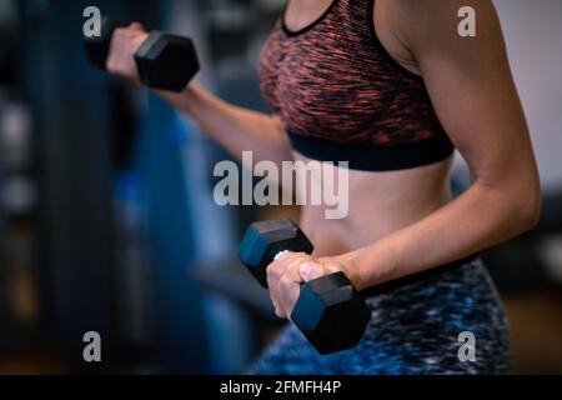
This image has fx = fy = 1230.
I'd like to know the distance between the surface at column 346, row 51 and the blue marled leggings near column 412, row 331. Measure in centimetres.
40.1 centimetres.
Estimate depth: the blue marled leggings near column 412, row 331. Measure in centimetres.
170.0 centimetres.
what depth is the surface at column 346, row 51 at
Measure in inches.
62.7 inches.
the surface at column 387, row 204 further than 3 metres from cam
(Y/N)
N.
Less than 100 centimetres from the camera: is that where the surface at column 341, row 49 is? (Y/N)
N.
